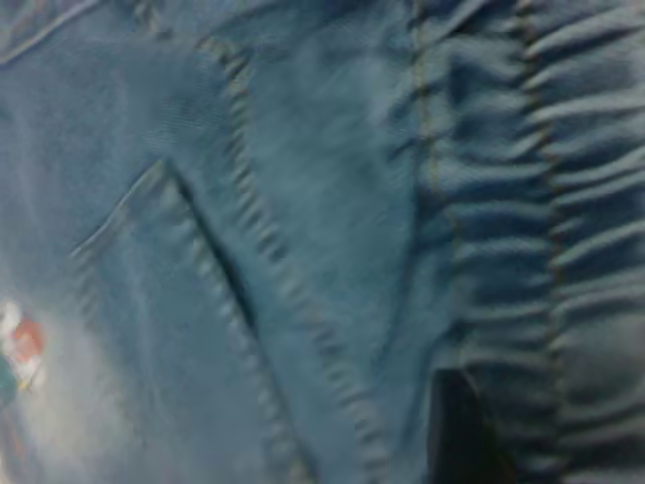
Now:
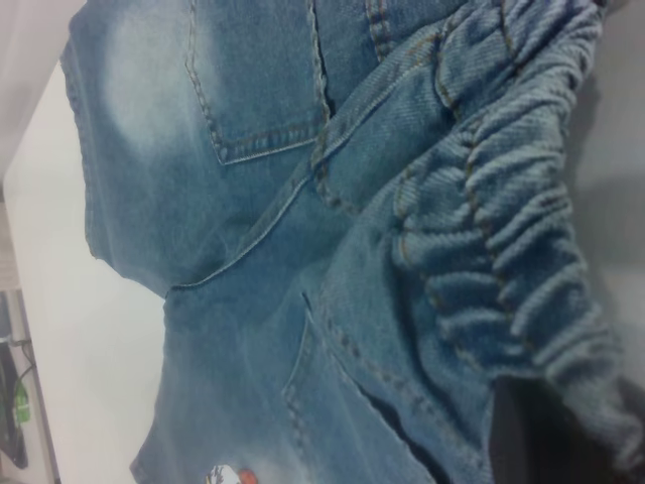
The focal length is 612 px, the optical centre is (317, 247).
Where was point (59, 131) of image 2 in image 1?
out of view
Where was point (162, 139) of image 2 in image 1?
out of view
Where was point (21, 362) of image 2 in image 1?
out of view
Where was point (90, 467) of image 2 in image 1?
out of view
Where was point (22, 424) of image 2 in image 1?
out of view
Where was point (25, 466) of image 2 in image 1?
out of view
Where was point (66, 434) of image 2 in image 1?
out of view
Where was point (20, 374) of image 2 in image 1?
out of view
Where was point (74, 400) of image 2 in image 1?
out of view
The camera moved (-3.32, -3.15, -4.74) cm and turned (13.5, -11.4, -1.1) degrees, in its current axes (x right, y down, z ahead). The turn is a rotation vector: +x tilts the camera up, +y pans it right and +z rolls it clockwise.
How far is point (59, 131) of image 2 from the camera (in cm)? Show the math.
Match in image 1: out of view, so can't triangulate
Estimated depth ≈ 63.4 cm
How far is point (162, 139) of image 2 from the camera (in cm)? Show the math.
Match in image 1: out of view, so can't triangulate
Estimated depth ≈ 39.0 cm
